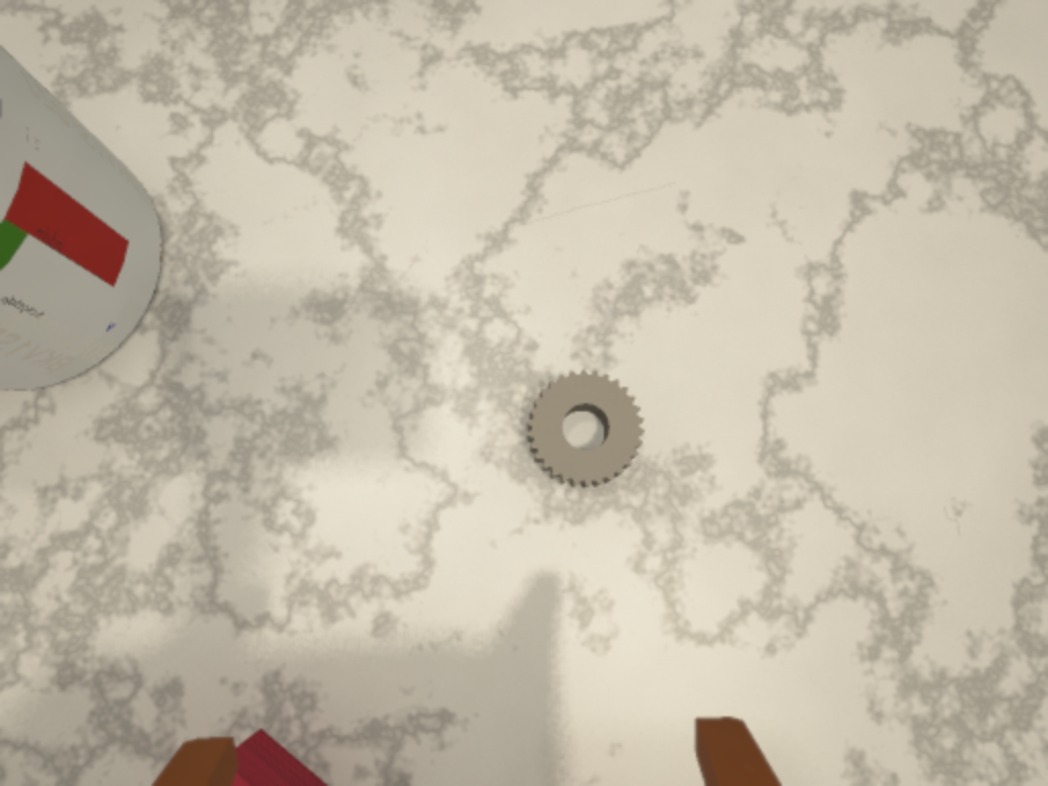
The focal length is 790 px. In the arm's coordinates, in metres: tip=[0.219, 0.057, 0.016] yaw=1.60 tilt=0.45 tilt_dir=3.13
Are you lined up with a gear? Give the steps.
Gear: pixel (592, 402)
Where the gripper would land: (487, 645)
Gap right in the image ≈ 0.030 m
Gap up in the image ≈ 0.061 m
Image right, in the arm's axes = (cos(yaw), sin(yaw)) = (cos(1.60), sin(1.60)) = (-0.029, 1.000)
Image up, in the arm's axes = (-sin(yaw), cos(yaw)) = (-1.000, -0.029)
Move = gap right × image right + gap up × image up = 0.030 × (-0.029, 1.000) + 0.061 × (-1.000, -0.029) = (-0.062, 0.028) m
Target = tip + move = (0.219, 0.057) + (-0.062, 0.028) = (0.157, 0.085) m
Length of the move = √((-0.062)² + 0.028²) = 0.068 m
Lined up (within 0.02 m)? 0.068 ≥ 0.02, so no
